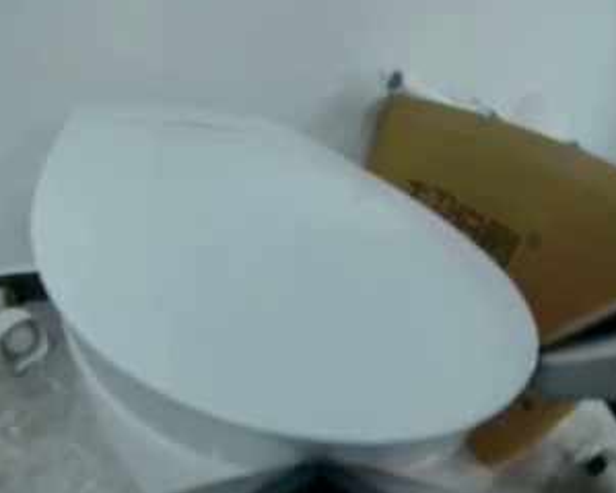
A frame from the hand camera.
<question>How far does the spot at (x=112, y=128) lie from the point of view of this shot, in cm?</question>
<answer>35.1 centimeters</answer>
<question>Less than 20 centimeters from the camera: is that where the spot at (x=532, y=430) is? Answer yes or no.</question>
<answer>no</answer>
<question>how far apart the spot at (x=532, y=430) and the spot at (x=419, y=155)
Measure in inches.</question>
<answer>27.0 inches</answer>
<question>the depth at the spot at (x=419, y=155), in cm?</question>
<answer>77.3 centimeters</answer>
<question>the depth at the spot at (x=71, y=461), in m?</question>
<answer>0.377 meters</answer>
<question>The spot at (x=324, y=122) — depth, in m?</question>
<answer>0.868 meters</answer>
